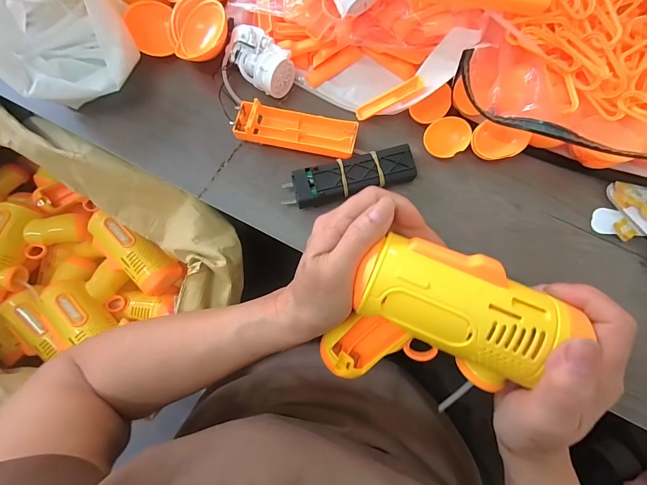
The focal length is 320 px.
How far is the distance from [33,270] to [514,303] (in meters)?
0.614

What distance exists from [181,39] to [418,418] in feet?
1.408

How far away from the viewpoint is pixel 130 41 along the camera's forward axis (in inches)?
11.96

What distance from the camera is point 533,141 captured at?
297 millimetres

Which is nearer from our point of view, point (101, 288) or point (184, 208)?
point (184, 208)

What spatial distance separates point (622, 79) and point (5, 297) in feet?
2.349

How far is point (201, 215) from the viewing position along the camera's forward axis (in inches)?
13.57

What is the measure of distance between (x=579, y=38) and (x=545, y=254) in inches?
7.03

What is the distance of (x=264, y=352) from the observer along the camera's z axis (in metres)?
0.227

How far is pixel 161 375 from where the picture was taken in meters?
0.233

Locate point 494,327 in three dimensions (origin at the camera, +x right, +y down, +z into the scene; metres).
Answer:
(0.097, 0.048, 0.183)

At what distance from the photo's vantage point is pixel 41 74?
0.289 m

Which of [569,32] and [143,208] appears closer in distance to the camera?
[569,32]

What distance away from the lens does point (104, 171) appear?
0.351 meters

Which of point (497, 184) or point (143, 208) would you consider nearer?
point (497, 184)

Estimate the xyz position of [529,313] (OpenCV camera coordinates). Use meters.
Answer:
(0.117, 0.040, 0.184)

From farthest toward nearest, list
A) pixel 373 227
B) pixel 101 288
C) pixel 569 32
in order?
1. pixel 101 288
2. pixel 569 32
3. pixel 373 227

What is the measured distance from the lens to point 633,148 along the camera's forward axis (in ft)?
0.836

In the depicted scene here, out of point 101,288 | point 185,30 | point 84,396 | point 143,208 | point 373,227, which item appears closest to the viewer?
point 373,227

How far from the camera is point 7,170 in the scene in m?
0.518

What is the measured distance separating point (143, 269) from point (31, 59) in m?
0.249

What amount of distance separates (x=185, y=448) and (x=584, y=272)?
1.097 ft

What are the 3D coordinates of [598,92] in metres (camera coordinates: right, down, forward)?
(0.227, -0.124, 0.266)
